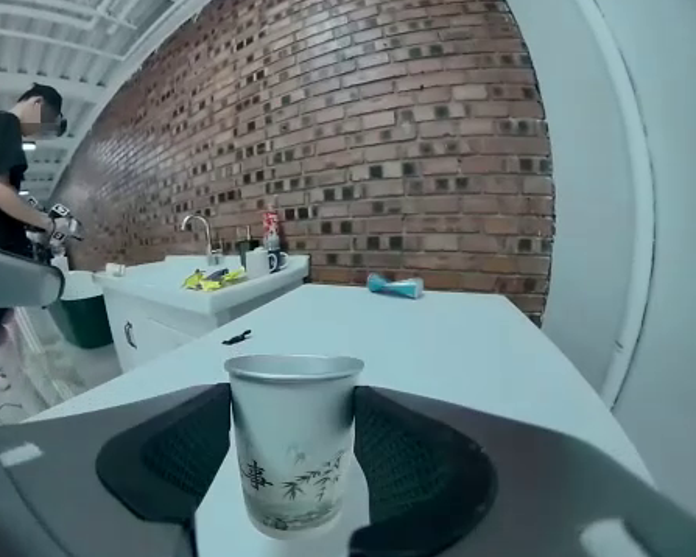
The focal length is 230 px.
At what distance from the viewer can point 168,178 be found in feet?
3.52

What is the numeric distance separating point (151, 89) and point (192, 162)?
2.882ft

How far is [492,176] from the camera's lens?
2.183ft

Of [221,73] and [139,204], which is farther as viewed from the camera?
[139,204]

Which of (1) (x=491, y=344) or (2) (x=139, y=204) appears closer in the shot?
(1) (x=491, y=344)

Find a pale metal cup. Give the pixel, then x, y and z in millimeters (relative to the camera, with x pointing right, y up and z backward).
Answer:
[293,442], at (-18, -64, -79)

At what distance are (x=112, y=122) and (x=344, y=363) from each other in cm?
279.7

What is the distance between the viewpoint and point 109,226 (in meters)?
1.47

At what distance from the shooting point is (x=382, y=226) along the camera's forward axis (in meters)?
0.80

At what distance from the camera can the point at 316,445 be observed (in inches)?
3.27

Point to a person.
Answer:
[8, 209]

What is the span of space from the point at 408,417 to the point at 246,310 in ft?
1.94

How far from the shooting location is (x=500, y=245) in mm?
702

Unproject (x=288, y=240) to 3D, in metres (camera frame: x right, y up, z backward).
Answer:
(-0.235, 0.156, -0.918)

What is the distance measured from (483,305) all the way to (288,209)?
73.5cm

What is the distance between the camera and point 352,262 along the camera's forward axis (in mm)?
858

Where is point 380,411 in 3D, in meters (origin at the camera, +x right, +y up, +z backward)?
(0.013, -0.048, -0.081)

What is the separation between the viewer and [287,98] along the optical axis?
78.6cm

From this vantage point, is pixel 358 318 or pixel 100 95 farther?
pixel 100 95
